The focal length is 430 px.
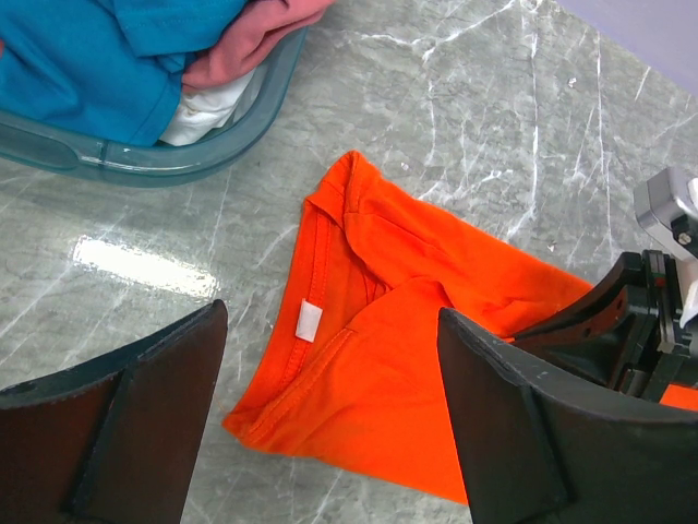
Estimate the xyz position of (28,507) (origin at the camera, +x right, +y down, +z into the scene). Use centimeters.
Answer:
(-4.8, 3.6, 6.3)

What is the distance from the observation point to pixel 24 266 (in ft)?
0.851

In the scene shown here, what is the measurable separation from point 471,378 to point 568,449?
48 mm

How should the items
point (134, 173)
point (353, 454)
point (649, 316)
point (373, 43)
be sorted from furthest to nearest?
point (373, 43), point (353, 454), point (649, 316), point (134, 173)

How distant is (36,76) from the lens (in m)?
0.226

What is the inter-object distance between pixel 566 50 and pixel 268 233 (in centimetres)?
41.1

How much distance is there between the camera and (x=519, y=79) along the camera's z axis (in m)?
0.445

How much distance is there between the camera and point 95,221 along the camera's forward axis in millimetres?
278

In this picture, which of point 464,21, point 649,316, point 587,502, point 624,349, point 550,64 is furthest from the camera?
point 550,64

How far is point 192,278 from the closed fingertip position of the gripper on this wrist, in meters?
0.178

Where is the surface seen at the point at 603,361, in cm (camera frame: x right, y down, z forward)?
(17.8, 6.7, 29.4)

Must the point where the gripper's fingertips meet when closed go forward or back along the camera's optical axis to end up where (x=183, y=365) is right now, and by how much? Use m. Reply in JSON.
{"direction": "back", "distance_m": 0.036}

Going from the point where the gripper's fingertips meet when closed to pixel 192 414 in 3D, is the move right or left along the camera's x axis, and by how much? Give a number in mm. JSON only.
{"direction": "left", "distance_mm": 38}

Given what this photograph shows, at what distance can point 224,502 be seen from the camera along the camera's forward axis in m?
0.283

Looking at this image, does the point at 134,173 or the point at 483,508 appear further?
the point at 134,173

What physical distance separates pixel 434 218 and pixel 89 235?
0.257m

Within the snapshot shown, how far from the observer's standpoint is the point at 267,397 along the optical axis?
298 mm

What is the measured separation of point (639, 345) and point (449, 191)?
7.65 inches

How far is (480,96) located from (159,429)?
41.9 cm

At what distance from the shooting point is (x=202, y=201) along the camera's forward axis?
30.5 cm

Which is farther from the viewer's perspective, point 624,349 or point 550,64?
point 550,64

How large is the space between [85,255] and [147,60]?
12.8 cm

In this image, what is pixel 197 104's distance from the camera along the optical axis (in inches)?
11.03

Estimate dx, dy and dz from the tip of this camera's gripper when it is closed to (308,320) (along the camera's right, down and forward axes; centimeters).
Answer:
(-2.3, 2.3, 16.2)

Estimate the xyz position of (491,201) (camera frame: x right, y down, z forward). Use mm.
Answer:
(137, -60, 406)

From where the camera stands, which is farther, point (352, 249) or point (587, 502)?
point (352, 249)

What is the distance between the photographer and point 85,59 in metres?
0.229
